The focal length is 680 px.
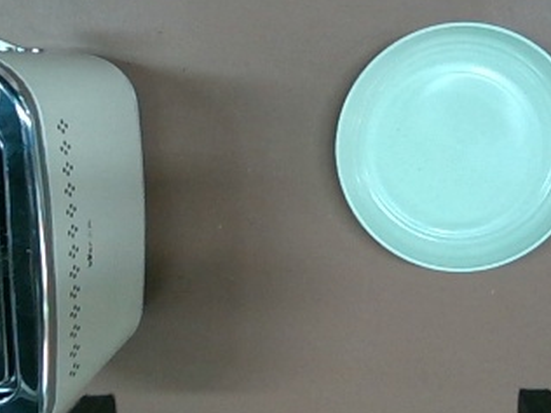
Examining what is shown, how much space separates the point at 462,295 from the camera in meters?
0.564

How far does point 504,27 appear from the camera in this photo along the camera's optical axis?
0.516 meters

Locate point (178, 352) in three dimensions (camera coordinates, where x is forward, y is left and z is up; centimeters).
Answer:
(61.2, 8.1, -12.5)

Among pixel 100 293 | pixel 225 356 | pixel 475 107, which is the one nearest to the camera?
pixel 100 293

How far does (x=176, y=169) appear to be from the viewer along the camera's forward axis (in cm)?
57.8

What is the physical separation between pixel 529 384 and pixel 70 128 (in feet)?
1.385

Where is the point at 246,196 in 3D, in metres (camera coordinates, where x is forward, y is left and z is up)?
(0.574, 0.023, 0.009)

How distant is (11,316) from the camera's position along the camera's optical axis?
0.426 metres

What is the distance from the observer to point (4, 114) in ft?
1.303

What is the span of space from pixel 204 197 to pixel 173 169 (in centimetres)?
3.5

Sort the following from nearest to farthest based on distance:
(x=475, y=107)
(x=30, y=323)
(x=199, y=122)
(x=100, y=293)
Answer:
(x=30, y=323) → (x=100, y=293) → (x=475, y=107) → (x=199, y=122)

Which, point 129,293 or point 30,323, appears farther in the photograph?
point 129,293

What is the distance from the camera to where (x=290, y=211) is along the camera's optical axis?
0.572 metres

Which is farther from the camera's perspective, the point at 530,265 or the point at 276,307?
the point at 276,307

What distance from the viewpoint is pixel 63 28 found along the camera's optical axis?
0.568 meters

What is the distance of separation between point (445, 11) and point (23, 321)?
14.63 inches

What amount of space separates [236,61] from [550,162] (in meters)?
0.267

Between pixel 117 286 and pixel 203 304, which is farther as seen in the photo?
pixel 203 304

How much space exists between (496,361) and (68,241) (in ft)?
1.181

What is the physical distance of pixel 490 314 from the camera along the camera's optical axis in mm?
564

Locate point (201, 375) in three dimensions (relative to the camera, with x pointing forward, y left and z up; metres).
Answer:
(0.613, 0.062, -0.146)

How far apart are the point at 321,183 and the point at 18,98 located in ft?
0.822

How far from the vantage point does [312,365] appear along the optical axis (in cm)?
59.7
